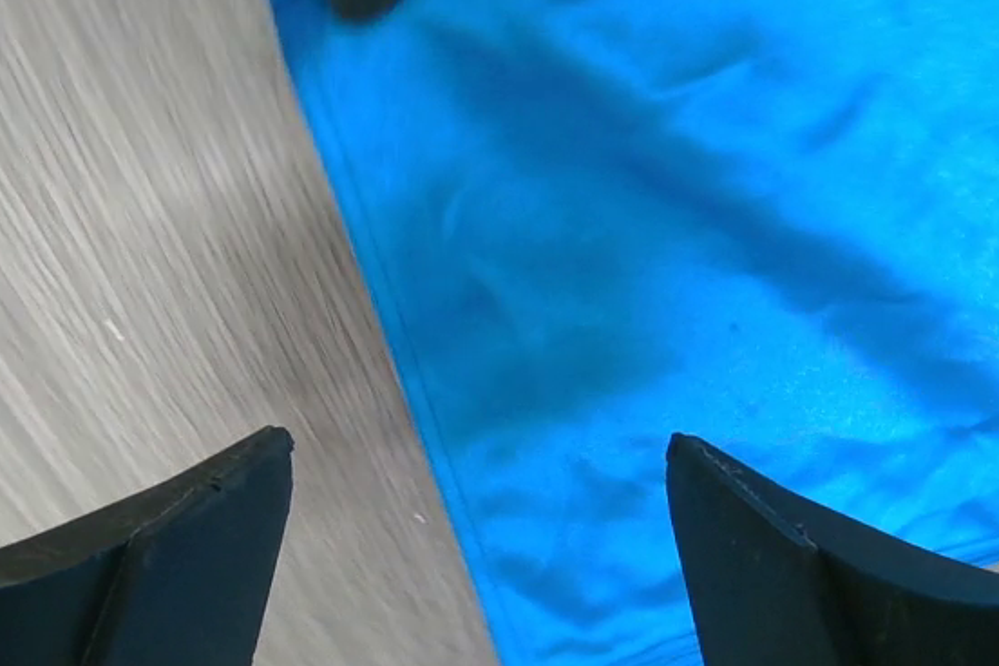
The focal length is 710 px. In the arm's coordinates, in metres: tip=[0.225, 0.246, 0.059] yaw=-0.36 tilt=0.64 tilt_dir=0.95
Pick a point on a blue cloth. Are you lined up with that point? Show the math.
Blue cloth: pixel (726, 189)
Spot straight below the gripper: (448, 389)
Error right in the picture ≈ 0.072 m
Error up in the picture ≈ 0.053 m
Picture right, in the arm's axes = (cos(yaw), sin(yaw)) = (cos(-0.36), sin(-0.36)) = (0.936, -0.352)
Picture up, in the arm's axes = (-sin(yaw), cos(yaw)) = (0.352, 0.936)
Move = error right × picture right + error up × picture up = 0.072 × (0.936, -0.352) + 0.053 × (0.352, 0.936) = (0.086, 0.024) m
Goal = tip + move = (0.225, 0.246) + (0.086, 0.024) = (0.311, 0.270) m
Distance to move = √(0.086² + 0.024²) = 0.089 m
Lined up (within 0.02 m)? 0.089 ≥ 0.02, so no
